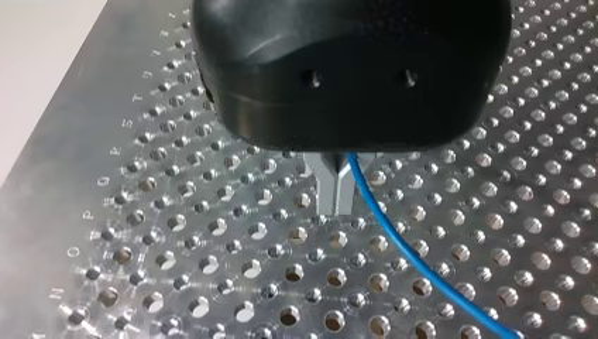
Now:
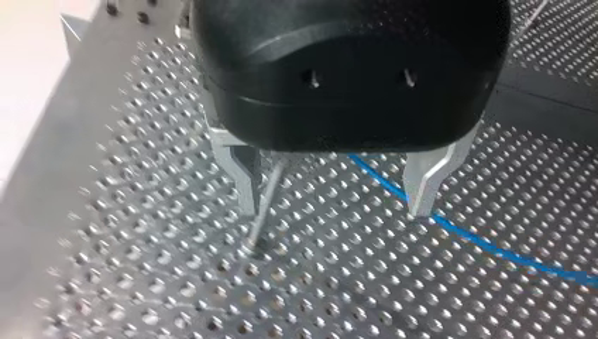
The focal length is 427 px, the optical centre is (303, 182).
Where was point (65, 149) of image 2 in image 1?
[126, 36]
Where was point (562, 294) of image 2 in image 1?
out of view
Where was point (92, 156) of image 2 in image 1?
[154, 41]
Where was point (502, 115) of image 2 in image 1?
out of view
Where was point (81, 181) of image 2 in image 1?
[143, 65]
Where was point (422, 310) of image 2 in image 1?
[580, 186]
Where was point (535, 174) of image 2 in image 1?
out of view
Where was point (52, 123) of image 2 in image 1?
[112, 14]
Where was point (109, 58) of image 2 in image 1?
out of view
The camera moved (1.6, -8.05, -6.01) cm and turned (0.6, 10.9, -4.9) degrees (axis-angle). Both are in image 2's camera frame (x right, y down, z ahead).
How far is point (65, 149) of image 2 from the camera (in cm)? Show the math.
Match in image 1: (126, 36)
Lens distortion: small
Corrected for the turn = (126, 36) rotated by (-0.6, -10.9, 4.9) degrees = (37, 7)
Parallax in y = 7 - 149 = -142 px
Pixels from centre = 7 - 182 = -175 px
Depth = (focal length * move down - pixels from centre * move ahead) / parallax = (427 * (-8.05) - (-175) * (-6.01)) / (-142) = (-3437.35 - 1051.75) / (-142) = -4489.1 / (-142) = 31.6 cm
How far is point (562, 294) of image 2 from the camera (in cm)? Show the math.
Match in image 1: out of view, so can't triangulate
Depth by eye: about 36.7 cm
